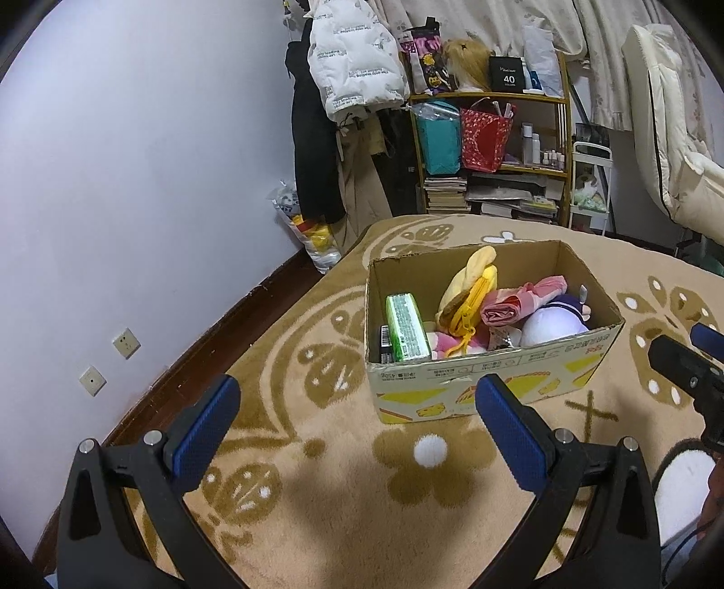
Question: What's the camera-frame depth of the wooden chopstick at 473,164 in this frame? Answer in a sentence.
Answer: I'd need a view that shows the wooden chopstick, and this one doesn't.

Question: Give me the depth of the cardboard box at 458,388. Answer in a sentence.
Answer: The estimated depth of the cardboard box at 458,388 from the camera is 216mm.

